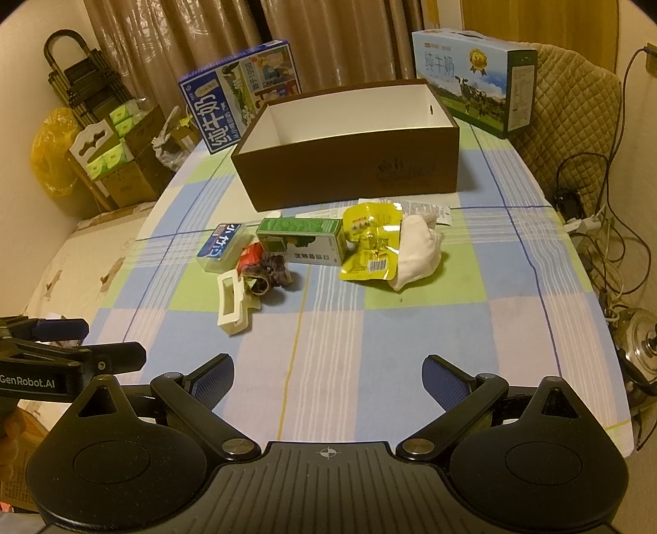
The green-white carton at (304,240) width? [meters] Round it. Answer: Probably around 0.06 m.
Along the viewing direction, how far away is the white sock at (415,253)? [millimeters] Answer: Roughly 346 mm.
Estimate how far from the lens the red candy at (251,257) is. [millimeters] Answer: 424 mm or so.
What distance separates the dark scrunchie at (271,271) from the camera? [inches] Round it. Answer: Roughly 15 in from the viewpoint.
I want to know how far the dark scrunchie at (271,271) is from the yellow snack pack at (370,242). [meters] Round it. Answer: Somewhere around 0.13 m.
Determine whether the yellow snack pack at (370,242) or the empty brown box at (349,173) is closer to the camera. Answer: That would be the yellow snack pack.
